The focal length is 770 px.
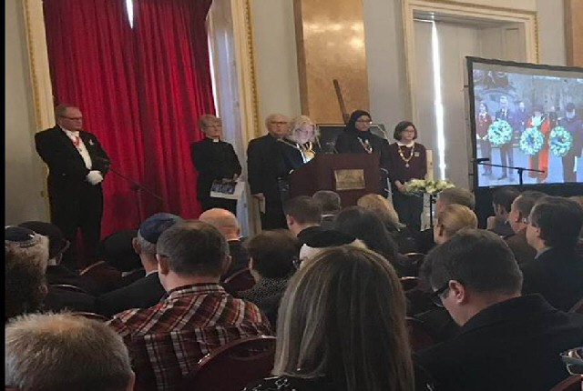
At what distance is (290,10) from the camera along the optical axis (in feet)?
24.0

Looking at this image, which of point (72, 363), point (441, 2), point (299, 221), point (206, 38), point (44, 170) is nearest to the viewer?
point (72, 363)

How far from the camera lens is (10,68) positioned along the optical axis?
576cm

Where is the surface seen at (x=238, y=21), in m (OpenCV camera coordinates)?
(-0.48, -1.58, 6.96)

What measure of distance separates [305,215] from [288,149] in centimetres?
260

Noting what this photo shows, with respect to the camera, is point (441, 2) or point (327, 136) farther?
point (441, 2)

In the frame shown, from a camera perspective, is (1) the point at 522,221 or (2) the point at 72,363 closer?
(2) the point at 72,363

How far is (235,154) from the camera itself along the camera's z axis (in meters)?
6.61

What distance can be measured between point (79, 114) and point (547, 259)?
154 inches

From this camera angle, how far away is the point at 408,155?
7.19 m

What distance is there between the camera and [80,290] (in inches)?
109

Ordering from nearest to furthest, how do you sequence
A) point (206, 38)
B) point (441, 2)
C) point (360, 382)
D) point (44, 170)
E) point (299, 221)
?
point (360, 382)
point (299, 221)
point (44, 170)
point (206, 38)
point (441, 2)

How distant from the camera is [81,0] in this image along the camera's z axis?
247 inches

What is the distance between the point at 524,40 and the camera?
30.7ft

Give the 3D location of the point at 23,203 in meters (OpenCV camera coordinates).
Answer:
(-2.02, 0.06, 5.77)

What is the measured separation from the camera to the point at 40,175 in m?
5.80

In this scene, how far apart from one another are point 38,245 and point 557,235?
181 centimetres

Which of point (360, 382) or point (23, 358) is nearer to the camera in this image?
point (23, 358)

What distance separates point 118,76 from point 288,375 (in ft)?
18.2

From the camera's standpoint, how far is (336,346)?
1.31 metres

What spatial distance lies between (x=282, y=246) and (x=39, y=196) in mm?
3585

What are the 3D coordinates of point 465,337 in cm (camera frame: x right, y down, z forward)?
(38, 31, 167)

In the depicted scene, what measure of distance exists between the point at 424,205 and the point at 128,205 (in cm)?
282
